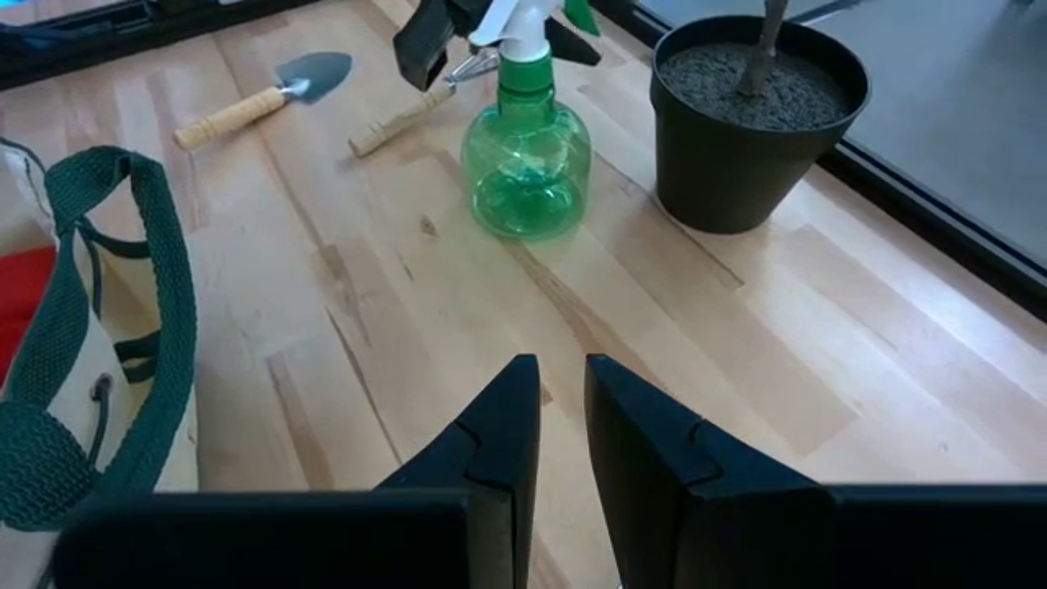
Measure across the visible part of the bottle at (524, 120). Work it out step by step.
Actual size ≈ 6.7 cm
Edges: (475, 120), (581, 120)
Size in pixels = 581 - 475 = 106 px
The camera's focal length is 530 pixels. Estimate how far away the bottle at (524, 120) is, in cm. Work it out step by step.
Depth = focal length × actual size / size in pixels = 530 × 6.7 / 106 = 33.5 cm
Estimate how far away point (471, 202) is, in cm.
37.0
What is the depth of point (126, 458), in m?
0.147
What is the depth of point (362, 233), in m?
0.369
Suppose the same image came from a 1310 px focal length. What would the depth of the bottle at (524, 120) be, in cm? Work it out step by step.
Depth = focal length × actual size / size in pixels = 1310 × 6.7 / 106 = 82.8 cm
